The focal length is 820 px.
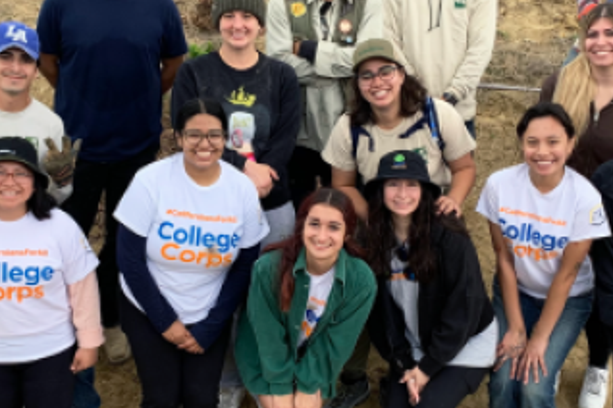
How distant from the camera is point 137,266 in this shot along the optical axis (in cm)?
366

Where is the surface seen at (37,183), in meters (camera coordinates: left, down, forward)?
(1.15, -0.09, 3.50)

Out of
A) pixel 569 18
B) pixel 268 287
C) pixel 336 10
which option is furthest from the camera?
pixel 569 18

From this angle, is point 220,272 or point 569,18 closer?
point 220,272

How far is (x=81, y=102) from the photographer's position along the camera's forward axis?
4295mm

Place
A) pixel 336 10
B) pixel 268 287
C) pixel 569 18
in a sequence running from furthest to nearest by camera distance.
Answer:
1. pixel 569 18
2. pixel 336 10
3. pixel 268 287

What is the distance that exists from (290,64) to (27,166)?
1.61 meters

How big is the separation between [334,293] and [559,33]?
462cm

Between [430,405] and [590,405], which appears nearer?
[430,405]

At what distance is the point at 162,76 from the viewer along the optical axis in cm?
469

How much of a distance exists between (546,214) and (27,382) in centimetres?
244

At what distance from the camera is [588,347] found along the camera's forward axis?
501 cm

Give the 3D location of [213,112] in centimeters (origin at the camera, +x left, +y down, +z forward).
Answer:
(41, -40, 357)

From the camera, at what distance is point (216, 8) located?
3.99m

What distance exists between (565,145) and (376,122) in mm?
908

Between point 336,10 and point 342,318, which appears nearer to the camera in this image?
point 342,318

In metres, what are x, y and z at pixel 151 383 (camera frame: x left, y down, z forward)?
(0.71, 0.82, 3.79)

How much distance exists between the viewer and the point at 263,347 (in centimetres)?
367

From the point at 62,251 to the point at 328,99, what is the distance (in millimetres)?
1716

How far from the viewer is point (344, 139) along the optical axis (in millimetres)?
4105

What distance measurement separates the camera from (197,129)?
3.53 metres

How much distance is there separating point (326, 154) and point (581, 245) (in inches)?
50.5

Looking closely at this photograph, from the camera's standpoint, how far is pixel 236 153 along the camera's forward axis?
13.2ft
